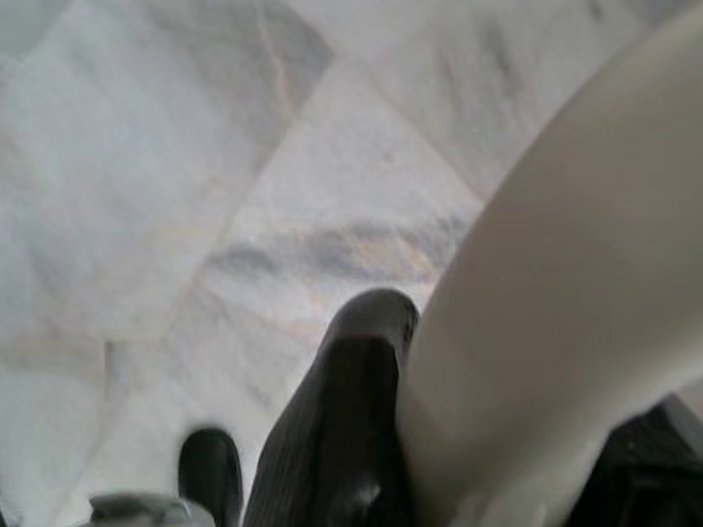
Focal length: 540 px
<question>Depth reading at the surface at [522, 115]? (in inches) Roughly is fine. Return JSON.</question>
<answer>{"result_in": 30}</answer>
<question>how far is it the surface at [522, 115] to the surface at [30, 299]
(in inches) Roughly is fine. Return JSON.</question>
<answer>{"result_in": 27}</answer>
<question>If I drew a straight line from the surface at [161, 286] to the surface at [218, 241], how long would it be? (in inches) Roughly is fine. Return JSON.</question>
<answer>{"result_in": 3}</answer>
